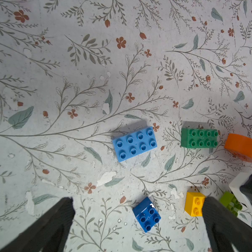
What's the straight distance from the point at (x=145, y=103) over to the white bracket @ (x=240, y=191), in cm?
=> 17.8 centimetres
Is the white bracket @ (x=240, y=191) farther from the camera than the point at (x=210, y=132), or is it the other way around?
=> the point at (x=210, y=132)
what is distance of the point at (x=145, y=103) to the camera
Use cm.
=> 23.0 centimetres
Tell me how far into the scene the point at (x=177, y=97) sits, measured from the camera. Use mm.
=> 241 millimetres
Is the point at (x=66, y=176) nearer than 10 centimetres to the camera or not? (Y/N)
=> N
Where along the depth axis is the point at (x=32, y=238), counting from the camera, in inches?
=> 2.6 inches
